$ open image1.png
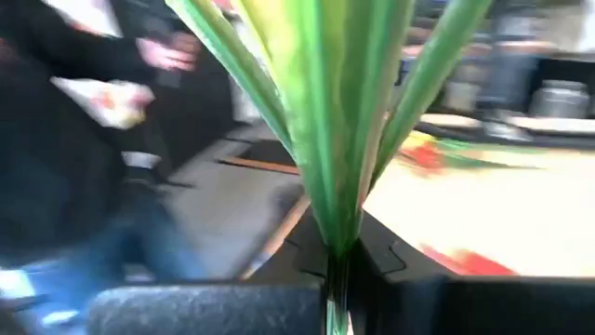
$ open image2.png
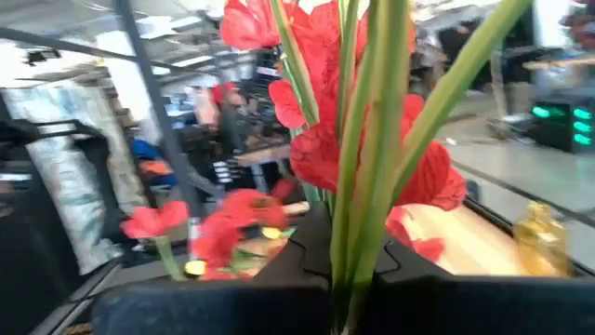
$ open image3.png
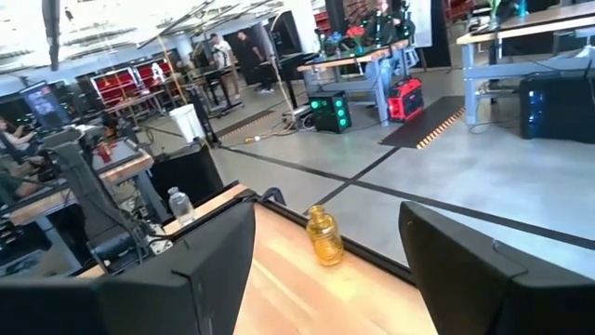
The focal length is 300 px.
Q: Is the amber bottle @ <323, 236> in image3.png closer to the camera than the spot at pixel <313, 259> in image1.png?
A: Nope
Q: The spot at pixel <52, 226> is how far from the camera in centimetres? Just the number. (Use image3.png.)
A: 175.9
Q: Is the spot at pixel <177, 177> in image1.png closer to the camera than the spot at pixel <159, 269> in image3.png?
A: Nope
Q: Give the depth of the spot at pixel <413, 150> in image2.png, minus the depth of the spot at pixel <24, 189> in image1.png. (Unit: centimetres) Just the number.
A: -43.1
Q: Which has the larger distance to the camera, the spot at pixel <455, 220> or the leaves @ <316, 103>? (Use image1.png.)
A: spot at pixel <455, 220>
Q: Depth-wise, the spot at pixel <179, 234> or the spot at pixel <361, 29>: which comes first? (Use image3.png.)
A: spot at pixel <179, 234>
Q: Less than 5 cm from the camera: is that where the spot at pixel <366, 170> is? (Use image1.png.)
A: Nope
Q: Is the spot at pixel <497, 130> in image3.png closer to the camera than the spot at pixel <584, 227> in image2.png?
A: Nope
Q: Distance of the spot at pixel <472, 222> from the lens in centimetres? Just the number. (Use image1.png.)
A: 57.2
